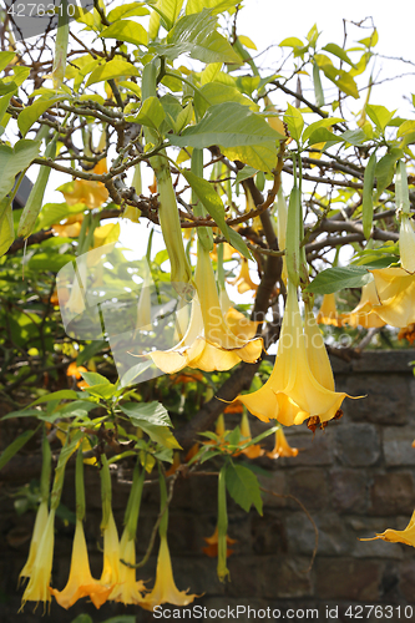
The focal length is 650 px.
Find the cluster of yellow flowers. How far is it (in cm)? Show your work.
Pixel: (112, 548)
Opposite edges: (41, 487), (153, 606)
Size in the image = √((153 − 41)² + (606 − 487)²) = 163 px
Actual size ≈ 30.9 cm
Distance from the camera = focal length × actual size ÷ size in the image = 650 × 30.9 ÷ 163 = 123.2 cm
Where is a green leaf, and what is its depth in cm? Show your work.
Pixel: (227, 128)
Opposite edges: (168, 136), (281, 135)
Size in the image = √((281 − 168)² + (136 − 135)²) = 113 px
Actual size ≈ 10.9 cm
Distance from the camera = focal length × actual size ÷ size in the image = 650 × 10.9 ÷ 113 = 62.7 cm
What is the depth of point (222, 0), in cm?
73.3
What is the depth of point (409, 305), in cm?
85.9
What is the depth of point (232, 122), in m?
0.630
